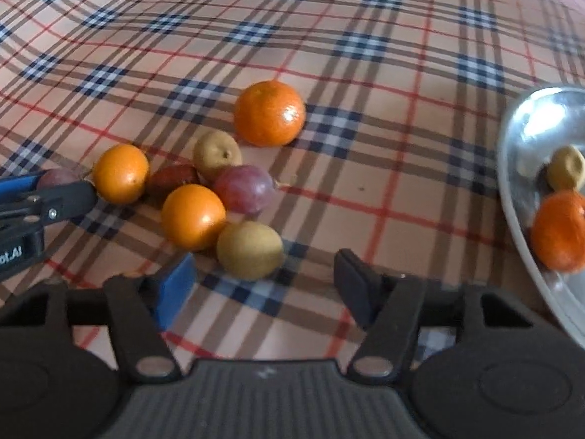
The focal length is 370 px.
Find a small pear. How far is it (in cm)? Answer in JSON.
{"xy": [567, 167], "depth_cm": 16.2}
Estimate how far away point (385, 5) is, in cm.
32.8
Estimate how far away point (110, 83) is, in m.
0.29
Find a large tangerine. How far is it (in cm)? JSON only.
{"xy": [268, 114], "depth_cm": 20.6}
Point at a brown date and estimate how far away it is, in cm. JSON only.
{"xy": [173, 177], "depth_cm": 19.7}
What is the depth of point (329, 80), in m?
0.26
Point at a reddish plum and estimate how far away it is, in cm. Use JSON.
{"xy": [243, 188], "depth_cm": 18.1}
